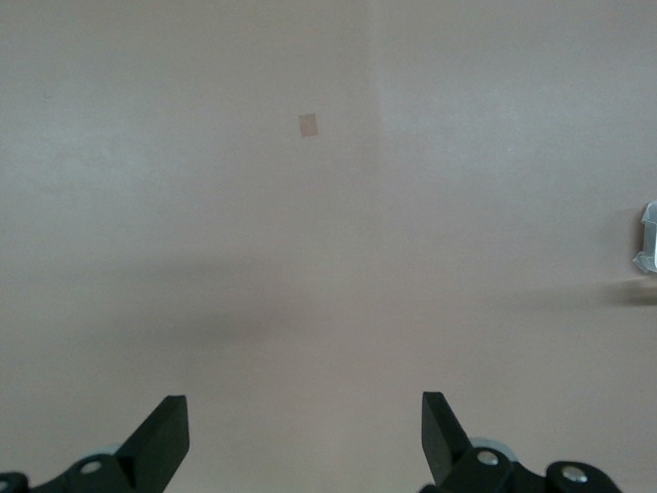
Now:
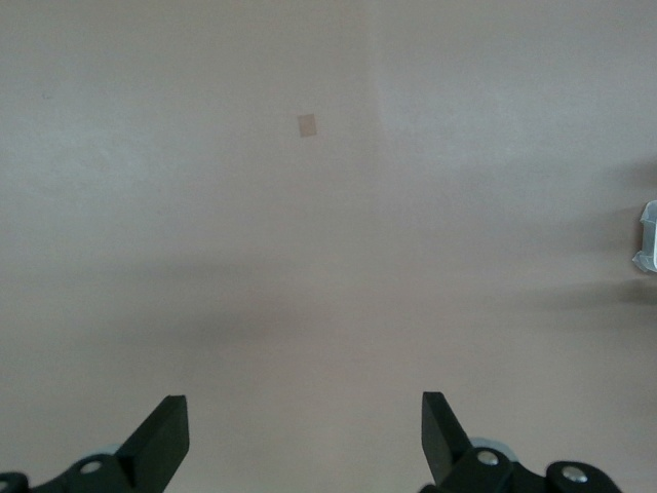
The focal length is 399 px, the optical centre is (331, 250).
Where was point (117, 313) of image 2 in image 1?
[118, 313]
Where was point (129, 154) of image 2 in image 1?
[130, 153]
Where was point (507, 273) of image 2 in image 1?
[508, 274]
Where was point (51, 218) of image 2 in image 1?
[52, 217]
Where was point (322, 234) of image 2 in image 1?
[323, 234]
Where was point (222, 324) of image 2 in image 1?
[222, 323]
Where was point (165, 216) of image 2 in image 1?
[166, 215]
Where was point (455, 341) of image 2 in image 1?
[455, 341]
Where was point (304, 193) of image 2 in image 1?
[305, 193]
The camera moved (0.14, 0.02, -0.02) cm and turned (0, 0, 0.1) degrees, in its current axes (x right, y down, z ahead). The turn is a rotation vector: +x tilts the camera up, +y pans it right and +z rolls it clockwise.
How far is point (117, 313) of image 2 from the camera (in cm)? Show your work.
In image 1: (118, 313)
Lens distortion: small
Corrected for the turn = (118, 313) rotated by (0, 0, -0.1) degrees = (118, 313)
Disparity in x = 118 - 117 = 1 px, too small to triangulate
Depth by eye ≈ 60.0 cm
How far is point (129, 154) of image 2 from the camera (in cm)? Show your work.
In image 1: (130, 153)
Lens distortion: small
Corrected for the turn = (130, 153) rotated by (0, 0, -0.1) degrees = (130, 153)
Disparity in x = 130 - 129 = 1 px, too small to triangulate
Depth by eye ≈ 56.4 cm
